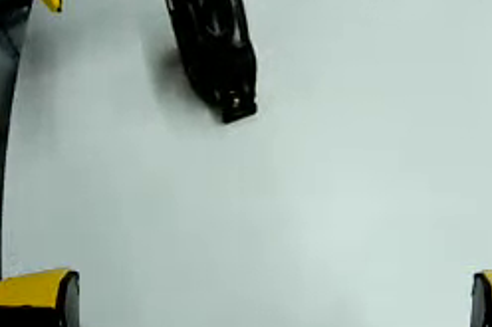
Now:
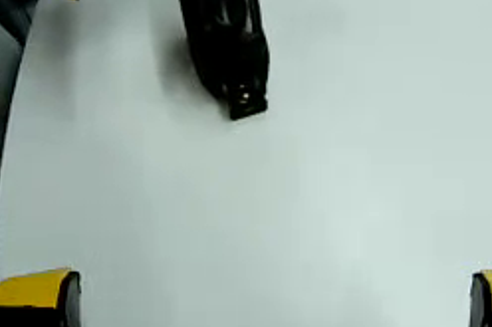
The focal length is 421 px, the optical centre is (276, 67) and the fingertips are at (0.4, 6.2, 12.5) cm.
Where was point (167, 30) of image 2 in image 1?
[157, 42]
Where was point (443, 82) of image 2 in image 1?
[420, 82]
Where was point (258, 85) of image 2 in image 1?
[248, 91]
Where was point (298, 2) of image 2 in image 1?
[281, 13]
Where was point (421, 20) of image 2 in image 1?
[397, 26]
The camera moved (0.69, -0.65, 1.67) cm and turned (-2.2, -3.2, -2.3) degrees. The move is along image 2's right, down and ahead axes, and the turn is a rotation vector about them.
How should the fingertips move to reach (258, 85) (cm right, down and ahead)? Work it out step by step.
In image 1: (248, 91)
Lens distortion: too large to triangulate
Depth by eye ≈ 25.0 cm
Right of the camera = (x − centre x) × depth / focal length = (258 − 276) × 25.0 / 421 = -1.1 cm
Down from the camera = (y − centre y) × depth / focal length = (85 − 67) × 25.0 / 421 = 1.1 cm
Offset = (right, down, depth) − fingertips = (-1.1, 1.1, 25.0) − (0.4, 6.2, 12.5) = (-1.5, -5.1, 12.5) cm
Between the fingers? no
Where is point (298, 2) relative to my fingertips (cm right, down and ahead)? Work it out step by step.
In image 1: (281, 13)
Lens distortion: small
Corrected for the turn = (281, 13) rotated by (2.2, 3.2, 2.3) degrees = (307, -3)
Disparity in x = 307 − 298 = 9 px, too small to triangulate
Depth by eye ≈ 34.0 cm
Right of the camera = (x − centre x) × depth / focal length = (298 − 276) × 34.0 / 421 = 1.8 cm
Down from the camera = (y − centre y) × depth / focal length = (2 − 67) × 34.0 / 421 = -5.2 cm
Offset = (right, down, depth) − fingertips = (1.8, -5.2, 34.0) − (0.4, 6.2, 12.5) = (1.4, -11.4, 21.5) cm
Between the fingers? no
